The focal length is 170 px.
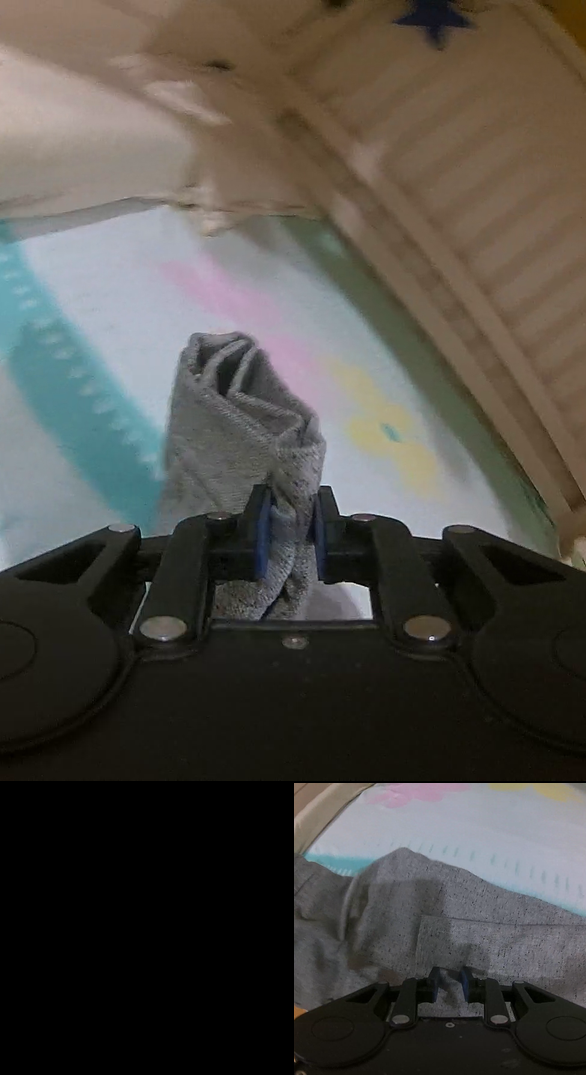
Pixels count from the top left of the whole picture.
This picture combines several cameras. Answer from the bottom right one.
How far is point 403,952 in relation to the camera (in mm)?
161

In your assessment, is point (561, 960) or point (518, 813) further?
point (518, 813)

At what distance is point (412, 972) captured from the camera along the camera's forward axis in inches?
6.07

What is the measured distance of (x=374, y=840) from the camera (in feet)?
0.859

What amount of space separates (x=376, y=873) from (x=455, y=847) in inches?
4.54

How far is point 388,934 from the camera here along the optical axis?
168 mm

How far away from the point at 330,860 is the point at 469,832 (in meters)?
0.291

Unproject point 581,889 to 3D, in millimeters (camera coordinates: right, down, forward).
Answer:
(189, -55, 159)

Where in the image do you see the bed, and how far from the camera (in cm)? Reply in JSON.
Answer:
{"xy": [492, 827], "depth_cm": 21.5}

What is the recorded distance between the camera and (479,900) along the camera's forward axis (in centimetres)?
17.9

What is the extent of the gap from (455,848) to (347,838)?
25.8 centimetres

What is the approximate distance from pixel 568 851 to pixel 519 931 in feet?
0.553

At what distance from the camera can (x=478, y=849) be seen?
207 mm

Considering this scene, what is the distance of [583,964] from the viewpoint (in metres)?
0.133

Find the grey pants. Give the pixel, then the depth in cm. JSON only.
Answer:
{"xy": [469, 909], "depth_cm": 17.8}

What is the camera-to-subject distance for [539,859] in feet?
0.601

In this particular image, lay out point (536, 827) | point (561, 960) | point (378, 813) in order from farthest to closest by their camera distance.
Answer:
point (378, 813) > point (536, 827) > point (561, 960)

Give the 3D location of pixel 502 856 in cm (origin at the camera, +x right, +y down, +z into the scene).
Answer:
(8.2, -9.6, 19.5)
